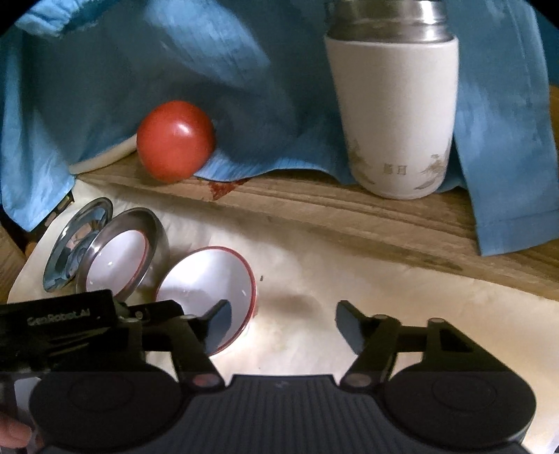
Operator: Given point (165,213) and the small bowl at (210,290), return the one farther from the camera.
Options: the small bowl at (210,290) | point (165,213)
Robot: point (165,213)
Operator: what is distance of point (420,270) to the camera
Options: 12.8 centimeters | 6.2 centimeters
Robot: 12.8 centimeters
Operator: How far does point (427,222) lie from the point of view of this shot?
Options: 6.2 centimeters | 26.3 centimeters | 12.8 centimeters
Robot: 12.8 centimeters
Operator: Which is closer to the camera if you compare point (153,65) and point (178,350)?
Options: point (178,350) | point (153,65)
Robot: point (178,350)
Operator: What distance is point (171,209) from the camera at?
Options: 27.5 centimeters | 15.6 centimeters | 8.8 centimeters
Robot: 27.5 centimeters
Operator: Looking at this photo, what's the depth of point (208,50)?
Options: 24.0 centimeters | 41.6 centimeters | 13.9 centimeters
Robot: 13.9 centimeters
